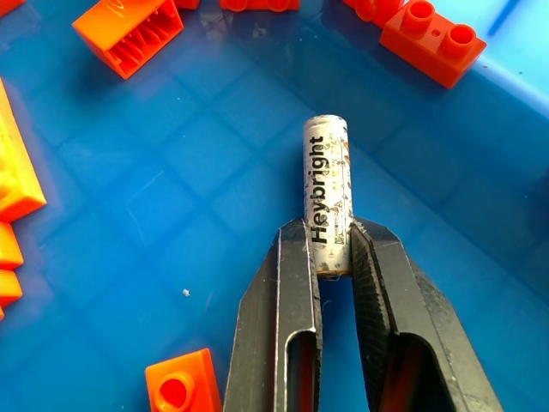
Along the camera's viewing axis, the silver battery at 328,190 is 10 cm out.
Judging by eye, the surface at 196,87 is 14 cm from the camera.
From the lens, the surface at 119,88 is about 14 cm away.
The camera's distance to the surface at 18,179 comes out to 12 cm.
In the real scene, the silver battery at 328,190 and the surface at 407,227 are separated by 3 cm, point to point.
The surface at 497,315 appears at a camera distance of 10 cm.
